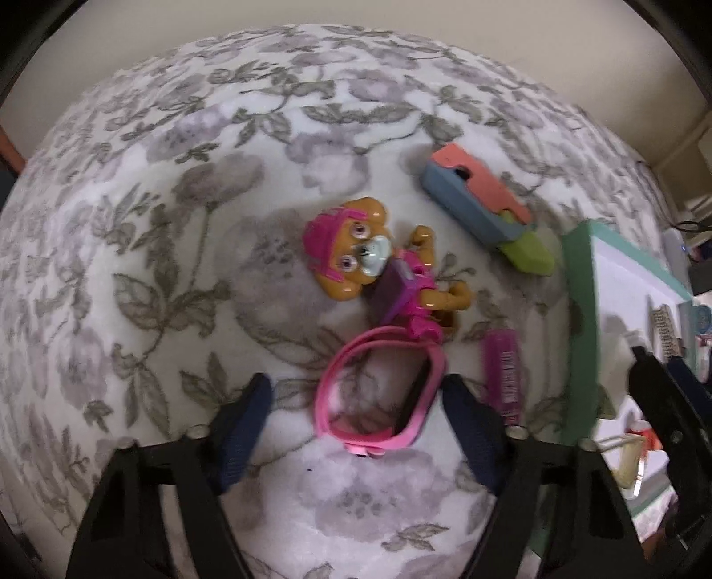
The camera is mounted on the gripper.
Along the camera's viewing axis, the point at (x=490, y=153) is 16.9 centimeters out.
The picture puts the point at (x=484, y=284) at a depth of 14.5 centimeters.
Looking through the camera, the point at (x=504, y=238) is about 13.4 centimeters away.
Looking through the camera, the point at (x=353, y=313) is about 13.6 centimeters away.
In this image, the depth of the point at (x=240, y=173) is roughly 15.2 centimeters.
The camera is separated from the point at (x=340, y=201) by 15.1 centimeters.
